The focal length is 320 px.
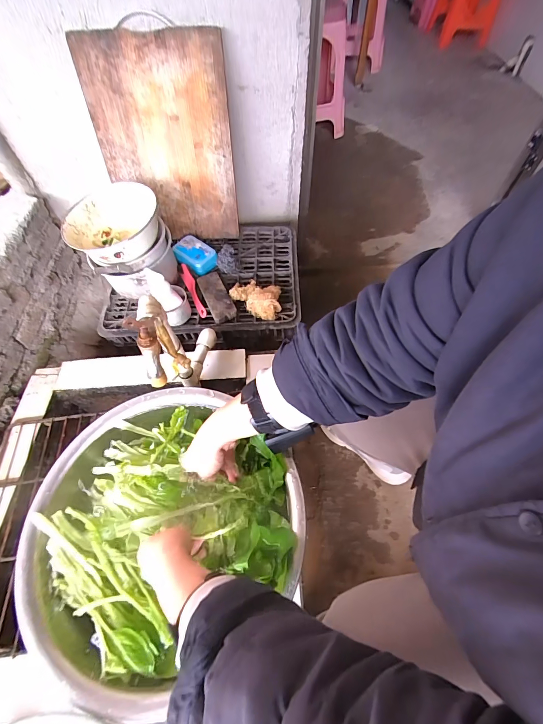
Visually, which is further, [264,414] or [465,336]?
[264,414]

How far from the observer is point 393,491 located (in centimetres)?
79.2

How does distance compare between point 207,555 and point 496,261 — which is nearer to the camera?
point 496,261

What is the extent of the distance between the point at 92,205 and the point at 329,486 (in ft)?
2.864

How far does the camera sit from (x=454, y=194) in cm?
145.2

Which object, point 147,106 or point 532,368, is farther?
point 147,106

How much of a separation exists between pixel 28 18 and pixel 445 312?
886mm

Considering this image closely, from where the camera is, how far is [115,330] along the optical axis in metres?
0.762

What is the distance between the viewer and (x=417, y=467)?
1.395 feet

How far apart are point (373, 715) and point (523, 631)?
0.292 ft

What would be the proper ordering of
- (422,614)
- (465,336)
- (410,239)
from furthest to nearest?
(410,239)
(422,614)
(465,336)

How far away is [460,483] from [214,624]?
0.210 m

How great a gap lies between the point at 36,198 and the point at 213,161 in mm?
518

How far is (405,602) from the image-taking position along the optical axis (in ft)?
1.016

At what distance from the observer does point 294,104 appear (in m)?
0.778

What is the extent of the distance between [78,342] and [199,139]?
67.0 centimetres

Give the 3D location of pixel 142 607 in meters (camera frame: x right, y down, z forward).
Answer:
(-0.164, 0.312, 0.402)

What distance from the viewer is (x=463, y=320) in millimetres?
216

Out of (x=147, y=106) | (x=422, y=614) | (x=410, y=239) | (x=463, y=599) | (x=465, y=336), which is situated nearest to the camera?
(x=463, y=599)

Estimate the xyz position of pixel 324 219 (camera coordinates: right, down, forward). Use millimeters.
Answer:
(227, -619, 1368)

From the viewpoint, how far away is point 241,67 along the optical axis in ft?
2.335

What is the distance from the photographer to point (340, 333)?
322mm

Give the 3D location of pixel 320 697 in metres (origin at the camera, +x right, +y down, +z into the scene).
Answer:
(0.028, 0.188, 0.176)
